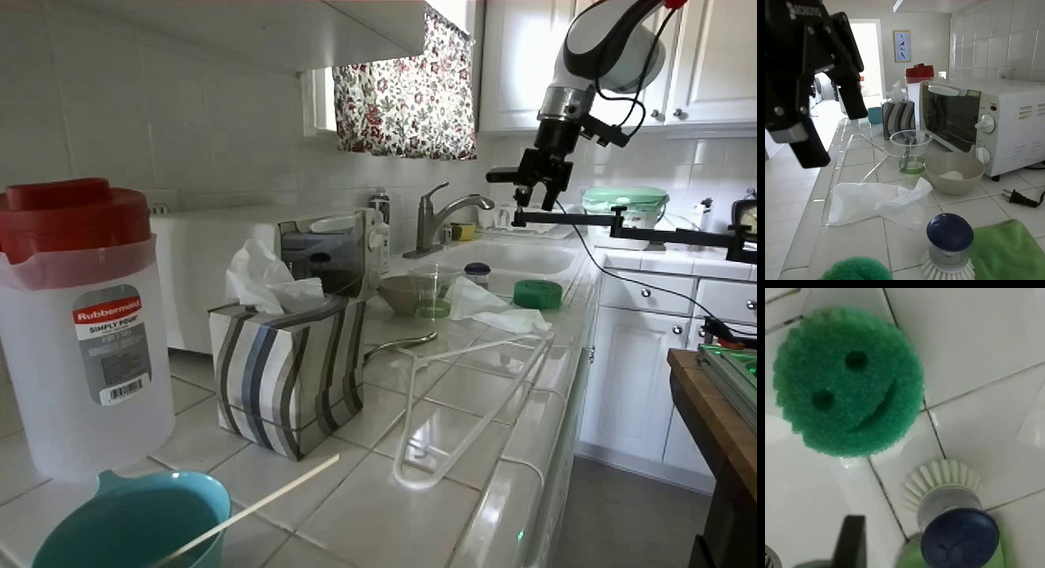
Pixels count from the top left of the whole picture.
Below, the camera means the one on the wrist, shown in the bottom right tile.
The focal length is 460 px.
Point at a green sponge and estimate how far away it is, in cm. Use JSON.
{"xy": [851, 386], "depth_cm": 29.8}
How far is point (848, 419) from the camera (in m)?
0.308
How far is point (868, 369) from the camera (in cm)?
29.5
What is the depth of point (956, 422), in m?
0.362
